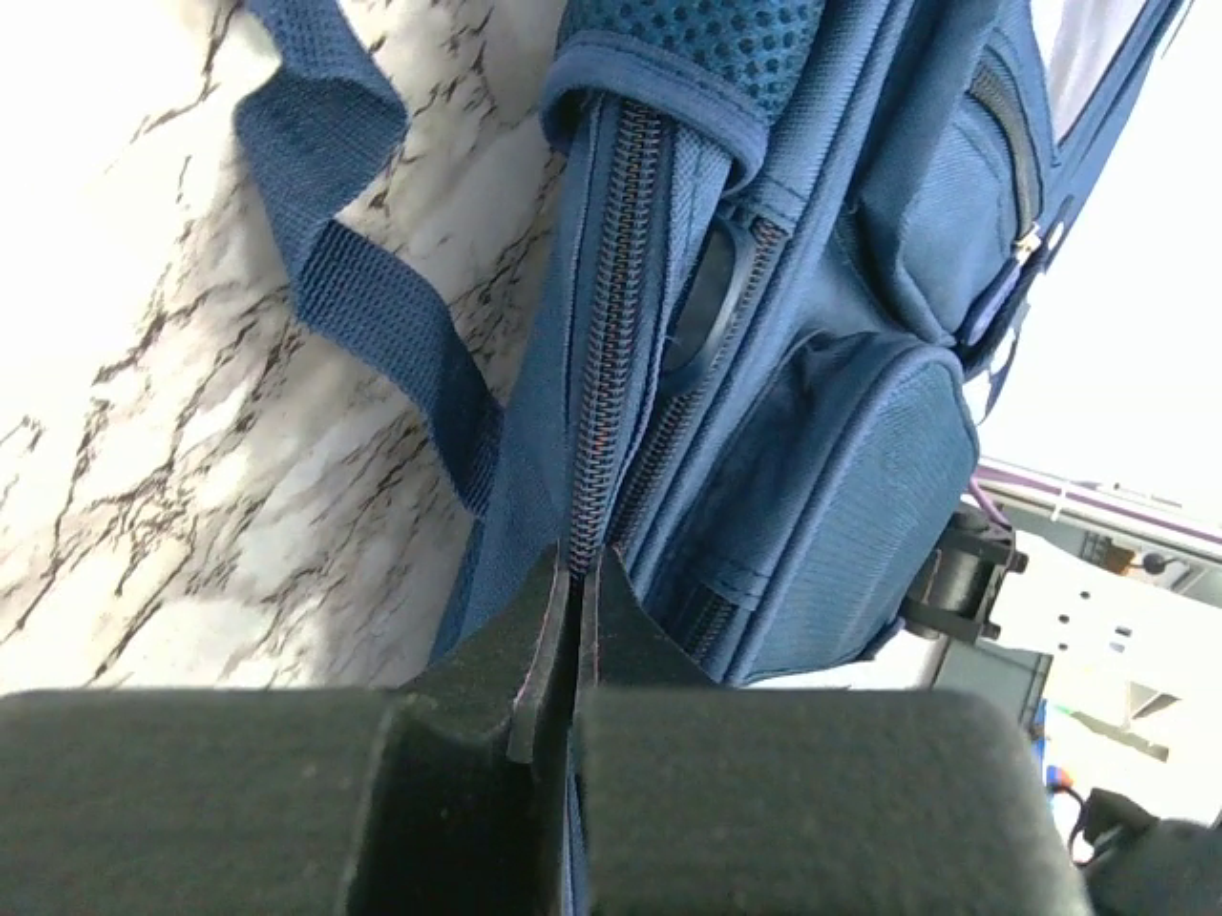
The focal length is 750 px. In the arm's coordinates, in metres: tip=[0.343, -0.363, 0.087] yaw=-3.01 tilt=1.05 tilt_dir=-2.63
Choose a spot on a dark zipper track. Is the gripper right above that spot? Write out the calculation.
Dark zipper track: at (611, 344)
Spot straight below the gripper: (498, 528)
Error right in the picture ~ -0.003 m
Error up in the picture ~ 0.049 m
Picture right, in the arm's axes = (cos(yaw), sin(yaw)) = (cos(-3.01), sin(-3.01)) = (-0.991, -0.131)
Picture up, in the arm's axes = (-sin(yaw), cos(yaw)) = (0.131, -0.991)
Move = error right * picture right + error up * picture up = -0.003 * (-0.991, -0.131) + 0.049 * (0.131, -0.991) = (0.009, -0.048) m
Goal = tip + move = (0.343, -0.363) + (0.009, -0.048) = (0.352, -0.411) m
Length of the move = sqrt(0.009**2 + (-0.048)**2) = 0.049 m
Lined up (within 0.02 m)? 0.049 >= 0.02, so no
